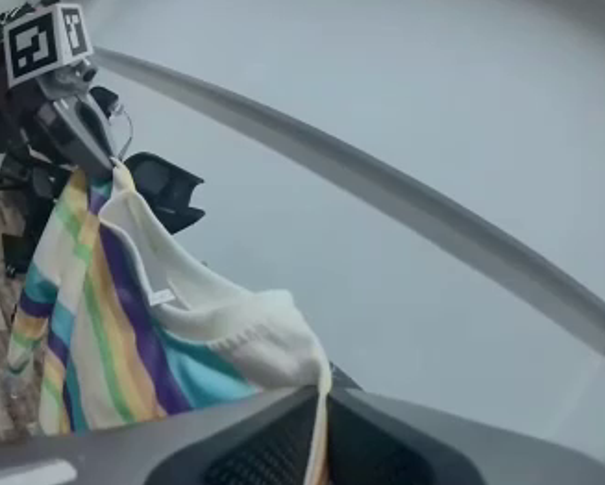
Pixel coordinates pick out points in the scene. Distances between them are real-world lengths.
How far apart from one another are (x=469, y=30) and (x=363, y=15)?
561mm

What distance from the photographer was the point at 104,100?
2.096m

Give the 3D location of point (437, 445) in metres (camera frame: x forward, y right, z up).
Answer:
(0.058, 0.034, -0.053)

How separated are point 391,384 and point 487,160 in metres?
1.039

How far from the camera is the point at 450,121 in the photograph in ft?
3.393

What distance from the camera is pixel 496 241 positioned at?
102.6 centimetres

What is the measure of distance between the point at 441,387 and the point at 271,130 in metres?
1.549

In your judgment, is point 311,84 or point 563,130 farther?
point 311,84

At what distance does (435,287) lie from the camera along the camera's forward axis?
1108 mm

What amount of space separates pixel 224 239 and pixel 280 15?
4.576ft

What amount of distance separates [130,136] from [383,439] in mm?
2492

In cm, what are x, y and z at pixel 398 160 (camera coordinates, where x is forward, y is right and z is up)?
(108.9, 39.5, 34.5)

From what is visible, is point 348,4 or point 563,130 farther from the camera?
point 348,4

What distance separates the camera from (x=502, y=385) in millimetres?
941

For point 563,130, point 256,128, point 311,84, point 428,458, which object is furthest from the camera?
point 256,128

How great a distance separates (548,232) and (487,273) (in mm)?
305

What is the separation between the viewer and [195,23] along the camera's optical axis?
5.681 feet

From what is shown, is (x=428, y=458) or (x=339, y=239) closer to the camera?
(x=428, y=458)

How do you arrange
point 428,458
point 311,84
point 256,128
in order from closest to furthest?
point 428,458 < point 311,84 < point 256,128

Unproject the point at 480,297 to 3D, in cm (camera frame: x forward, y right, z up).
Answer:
(103.7, 75.4, -23.2)

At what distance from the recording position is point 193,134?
1707 millimetres

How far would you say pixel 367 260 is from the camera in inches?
48.23

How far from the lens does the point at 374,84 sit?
3.854 feet
